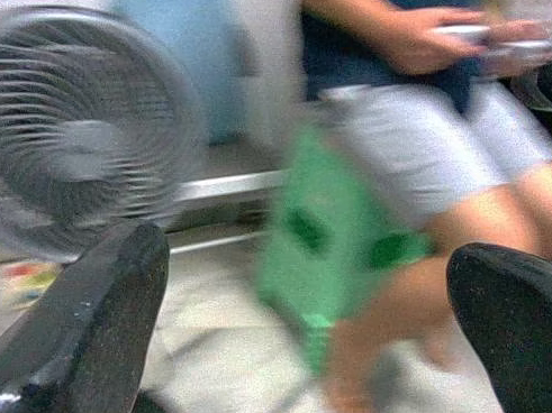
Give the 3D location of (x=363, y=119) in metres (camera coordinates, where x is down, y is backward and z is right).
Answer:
(-0.143, -0.758, 0.145)

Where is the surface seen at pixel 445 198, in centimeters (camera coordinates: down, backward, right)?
(-1.2, -67.3, 25.2)

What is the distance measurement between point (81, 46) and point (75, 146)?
100mm

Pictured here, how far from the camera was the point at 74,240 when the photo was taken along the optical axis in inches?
19.87

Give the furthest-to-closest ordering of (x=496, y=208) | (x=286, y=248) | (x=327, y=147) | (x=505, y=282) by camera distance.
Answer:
(x=286, y=248) → (x=327, y=147) → (x=496, y=208) → (x=505, y=282)

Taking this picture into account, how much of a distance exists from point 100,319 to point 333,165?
0.848 meters

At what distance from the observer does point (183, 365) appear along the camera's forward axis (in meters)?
0.984

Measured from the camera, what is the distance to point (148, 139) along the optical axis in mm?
512

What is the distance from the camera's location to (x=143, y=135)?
0.508m

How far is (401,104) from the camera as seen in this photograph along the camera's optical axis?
2.416 feet

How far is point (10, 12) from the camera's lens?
450 mm

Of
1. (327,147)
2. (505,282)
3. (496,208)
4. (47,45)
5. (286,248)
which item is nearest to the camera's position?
(505,282)

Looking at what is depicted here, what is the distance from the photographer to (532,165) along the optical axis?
0.761 meters

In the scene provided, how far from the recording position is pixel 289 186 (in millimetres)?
1022

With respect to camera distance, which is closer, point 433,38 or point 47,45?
point 47,45

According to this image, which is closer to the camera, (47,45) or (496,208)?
(47,45)

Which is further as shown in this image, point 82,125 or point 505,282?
point 82,125

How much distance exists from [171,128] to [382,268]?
59.9 centimetres

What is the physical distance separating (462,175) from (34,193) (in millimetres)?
563

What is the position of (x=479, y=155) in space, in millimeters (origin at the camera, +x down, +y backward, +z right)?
(-79, -705, 316)

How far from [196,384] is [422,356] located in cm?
54.0

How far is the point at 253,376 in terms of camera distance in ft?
3.193
